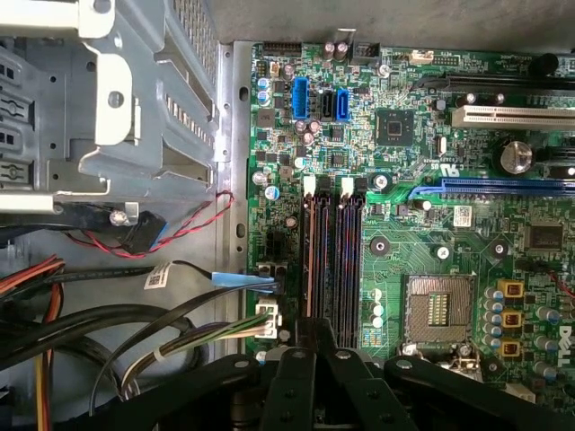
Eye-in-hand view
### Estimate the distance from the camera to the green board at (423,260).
21.7 centimeters

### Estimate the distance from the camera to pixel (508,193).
21.3 centimeters

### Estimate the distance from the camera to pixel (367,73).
21.1 centimeters

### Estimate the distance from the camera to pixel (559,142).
21.6 centimeters

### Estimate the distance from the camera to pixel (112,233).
15.6 centimeters

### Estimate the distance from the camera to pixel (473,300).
22.0 centimeters

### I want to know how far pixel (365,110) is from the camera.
21.2 centimeters

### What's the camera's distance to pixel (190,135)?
14.5 centimeters

